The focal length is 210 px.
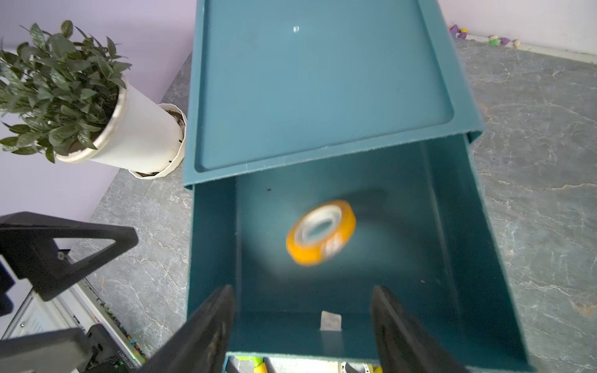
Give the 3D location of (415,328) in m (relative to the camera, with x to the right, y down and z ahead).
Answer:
(0.038, 0.045, 0.069)

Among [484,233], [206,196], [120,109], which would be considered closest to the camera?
[484,233]

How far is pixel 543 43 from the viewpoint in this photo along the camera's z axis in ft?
1.014

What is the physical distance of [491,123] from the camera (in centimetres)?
31.1

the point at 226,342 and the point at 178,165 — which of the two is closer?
the point at 226,342

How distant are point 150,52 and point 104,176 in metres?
0.282

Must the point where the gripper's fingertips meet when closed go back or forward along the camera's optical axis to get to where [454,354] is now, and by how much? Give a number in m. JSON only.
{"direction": "forward", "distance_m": 0.019}

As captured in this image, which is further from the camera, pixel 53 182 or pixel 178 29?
pixel 178 29

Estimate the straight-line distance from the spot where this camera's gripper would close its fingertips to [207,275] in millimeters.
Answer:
100

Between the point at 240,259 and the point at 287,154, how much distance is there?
12.0 centimetres

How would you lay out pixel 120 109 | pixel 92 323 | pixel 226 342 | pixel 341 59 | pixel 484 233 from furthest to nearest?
1. pixel 92 323
2. pixel 120 109
3. pixel 341 59
4. pixel 484 233
5. pixel 226 342

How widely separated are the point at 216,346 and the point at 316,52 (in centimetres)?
16.3

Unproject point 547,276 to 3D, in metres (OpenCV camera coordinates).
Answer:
(0.303, 0.108, 0.255)

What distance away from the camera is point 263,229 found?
202 millimetres

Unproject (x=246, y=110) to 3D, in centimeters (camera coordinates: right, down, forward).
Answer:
(-3.8, -4.7, 14.9)

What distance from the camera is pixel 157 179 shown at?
17.55 inches

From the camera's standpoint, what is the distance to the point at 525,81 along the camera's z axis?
31.3cm

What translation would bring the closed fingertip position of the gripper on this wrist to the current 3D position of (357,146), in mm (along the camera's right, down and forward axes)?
(32, -69, 24)

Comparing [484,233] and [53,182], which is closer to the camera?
[484,233]

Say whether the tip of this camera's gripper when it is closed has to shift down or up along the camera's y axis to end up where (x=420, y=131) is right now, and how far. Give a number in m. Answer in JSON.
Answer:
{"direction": "up", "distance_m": 0.076}

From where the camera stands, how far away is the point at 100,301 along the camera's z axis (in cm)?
41.8

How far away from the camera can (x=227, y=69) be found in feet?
0.533

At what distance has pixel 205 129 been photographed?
0.504 feet

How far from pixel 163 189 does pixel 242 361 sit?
0.331 meters

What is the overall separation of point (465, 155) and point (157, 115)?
46.9 cm

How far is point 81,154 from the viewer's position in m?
0.322
